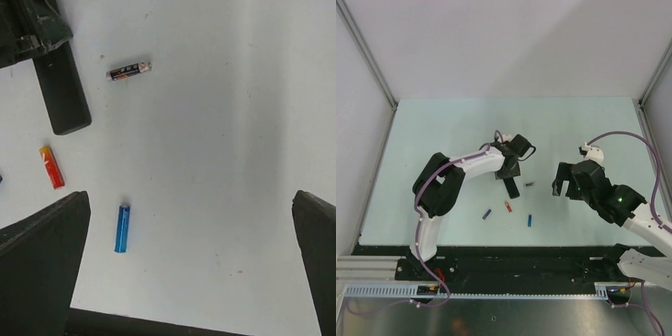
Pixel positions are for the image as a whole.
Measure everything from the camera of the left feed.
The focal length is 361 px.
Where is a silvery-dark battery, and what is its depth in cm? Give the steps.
Pixel: (130, 71)
Endpoints: (108, 77), (151, 64)
Apparent size = √((151 - 108)² + (77 - 64)²) = 45 px
Real size ≈ 4.1 cm
Depth = focal length × real size / apparent size = 361 × 4.1 / 45 = 32.9 cm
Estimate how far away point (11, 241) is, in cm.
9.2
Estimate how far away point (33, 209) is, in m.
0.365
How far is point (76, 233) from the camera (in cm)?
13.4
